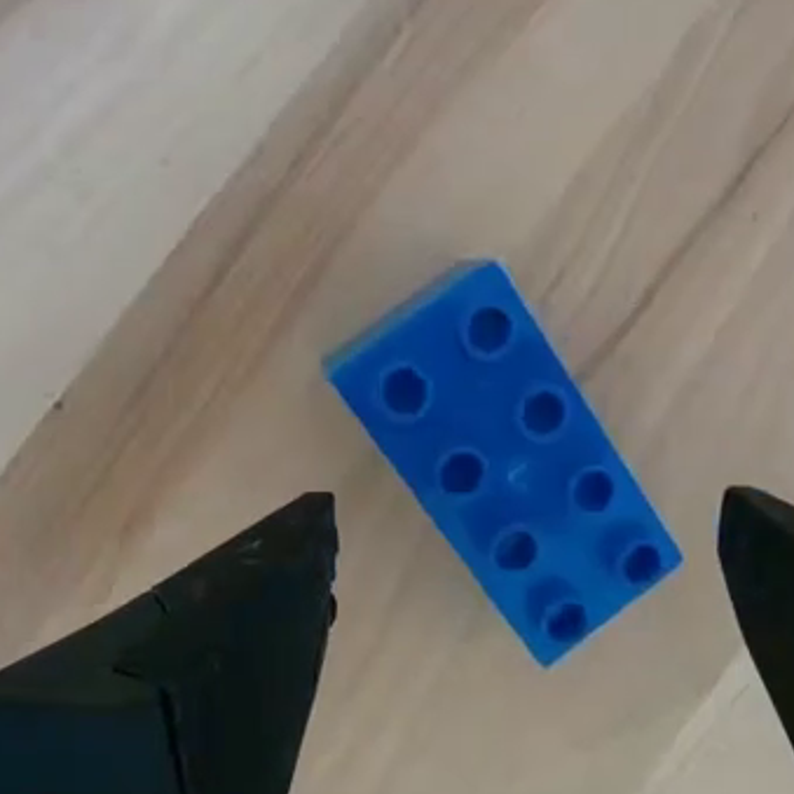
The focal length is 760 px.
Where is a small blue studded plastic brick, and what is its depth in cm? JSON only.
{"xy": [453, 380], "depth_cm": 11.9}
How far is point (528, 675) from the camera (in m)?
0.15
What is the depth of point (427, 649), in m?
0.15
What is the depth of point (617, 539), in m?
0.13
